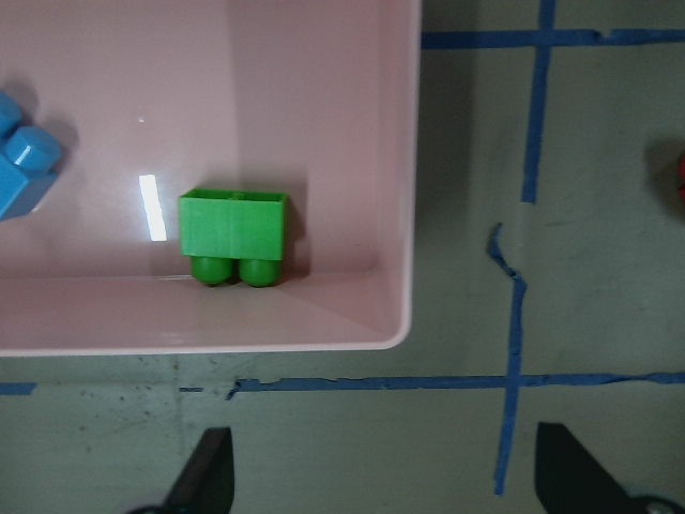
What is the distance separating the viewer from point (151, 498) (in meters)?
0.410

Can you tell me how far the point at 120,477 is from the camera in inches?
15.90

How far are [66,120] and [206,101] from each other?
0.304ft

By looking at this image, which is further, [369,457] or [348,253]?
[369,457]

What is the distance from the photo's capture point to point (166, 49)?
0.311m

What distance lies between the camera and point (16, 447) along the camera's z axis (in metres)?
0.396

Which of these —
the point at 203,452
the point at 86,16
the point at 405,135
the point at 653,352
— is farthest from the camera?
the point at 653,352

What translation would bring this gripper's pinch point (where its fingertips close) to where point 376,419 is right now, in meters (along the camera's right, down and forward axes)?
(0.013, 0.069, 0.229)

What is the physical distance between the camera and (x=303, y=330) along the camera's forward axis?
0.268 m

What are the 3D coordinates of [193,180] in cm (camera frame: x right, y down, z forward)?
(-10.2, -5.1, 33.5)

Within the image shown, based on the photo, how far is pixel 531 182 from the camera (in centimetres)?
33.8

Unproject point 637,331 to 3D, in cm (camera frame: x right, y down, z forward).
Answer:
(21.7, 5.5, 36.9)

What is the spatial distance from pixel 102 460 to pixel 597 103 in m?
0.453

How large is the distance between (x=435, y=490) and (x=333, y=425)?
10.3 centimetres

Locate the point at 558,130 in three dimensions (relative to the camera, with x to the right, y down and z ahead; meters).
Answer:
(0.141, -0.084, 0.329)

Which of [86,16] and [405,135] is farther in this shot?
[86,16]

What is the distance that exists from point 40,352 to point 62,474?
0.217 m

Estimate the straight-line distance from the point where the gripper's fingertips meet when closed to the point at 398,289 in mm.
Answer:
108

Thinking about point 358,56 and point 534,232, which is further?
point 534,232

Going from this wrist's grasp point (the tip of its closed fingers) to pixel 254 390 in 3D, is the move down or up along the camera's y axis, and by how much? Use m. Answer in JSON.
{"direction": "down", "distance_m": 0.044}

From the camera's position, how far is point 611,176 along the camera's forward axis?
0.337 m

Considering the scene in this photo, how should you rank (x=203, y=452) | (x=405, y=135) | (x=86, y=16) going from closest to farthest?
(x=203, y=452), (x=405, y=135), (x=86, y=16)

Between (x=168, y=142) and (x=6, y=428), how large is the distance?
268 mm

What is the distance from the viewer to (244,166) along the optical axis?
0.332m

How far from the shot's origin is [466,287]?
359mm

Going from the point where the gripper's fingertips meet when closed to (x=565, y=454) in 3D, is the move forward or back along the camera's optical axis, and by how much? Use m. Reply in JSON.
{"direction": "back", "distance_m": 0.035}

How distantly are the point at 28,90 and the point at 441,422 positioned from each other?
1.222 ft
